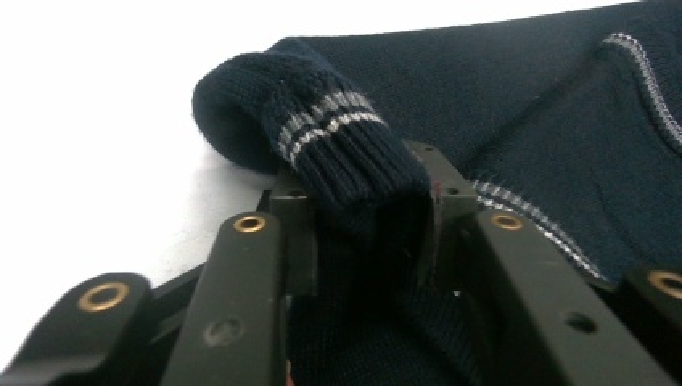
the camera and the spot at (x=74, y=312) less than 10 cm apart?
yes

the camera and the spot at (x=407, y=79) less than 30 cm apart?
yes

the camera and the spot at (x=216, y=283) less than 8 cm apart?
yes

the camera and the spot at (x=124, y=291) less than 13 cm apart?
yes

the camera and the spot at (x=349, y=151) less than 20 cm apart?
yes

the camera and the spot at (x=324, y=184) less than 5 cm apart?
no

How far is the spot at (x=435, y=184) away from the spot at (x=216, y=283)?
I'd say 6 cm.

